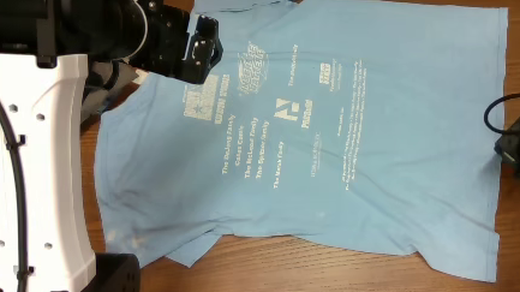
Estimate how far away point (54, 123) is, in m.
0.379
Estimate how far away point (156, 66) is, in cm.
52.7
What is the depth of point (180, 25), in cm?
51.8
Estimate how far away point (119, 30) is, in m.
0.471
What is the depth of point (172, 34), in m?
0.521
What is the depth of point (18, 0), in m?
0.355
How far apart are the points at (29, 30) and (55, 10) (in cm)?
2.2
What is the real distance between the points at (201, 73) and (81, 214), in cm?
17.9
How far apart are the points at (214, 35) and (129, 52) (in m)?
0.084
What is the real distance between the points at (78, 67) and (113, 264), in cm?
17.4
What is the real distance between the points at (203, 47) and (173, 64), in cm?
3.4
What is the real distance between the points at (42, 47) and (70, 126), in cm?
6.5
